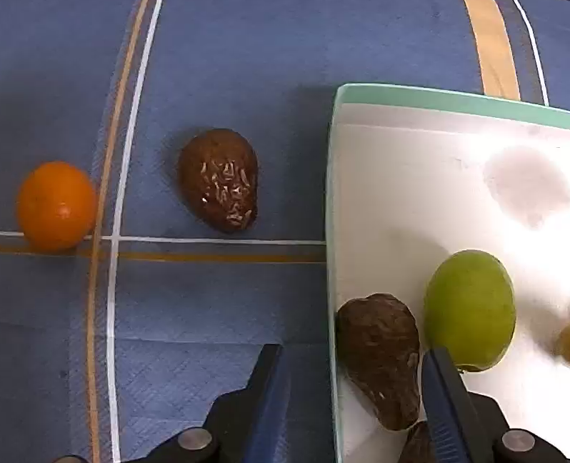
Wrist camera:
Prompt: How far are the point at x=33, y=438 and the point at x=148, y=216 from each other? I need it in centimetres. Round it. Answer in JSON.
Response: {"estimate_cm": 12}

Prompt: How far are the point at x=563, y=189 and the point at x=248, y=309 from each other? I need it in centimetres. Round it. Answer in JSON.
Response: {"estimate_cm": 18}

Prompt: How far are the point at x=436, y=254 and the point at x=274, y=306 from each other? I need it in centimetres. Round it. Answer in JSON.
Response: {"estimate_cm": 8}

Prompt: What is the distance between the camera and the point at x=436, y=254? I need it in centimetres. Round it. Answer in JSON.
Response: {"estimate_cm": 19}

Prompt: Depth of the point at x=148, y=216 from the viewer? I need it in centimetres. Round it. Answer in JSON.
Response: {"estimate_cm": 19}

